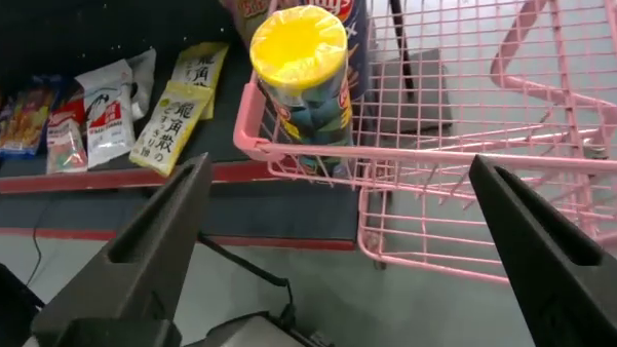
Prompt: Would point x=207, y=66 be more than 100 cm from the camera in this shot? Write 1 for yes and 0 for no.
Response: 0

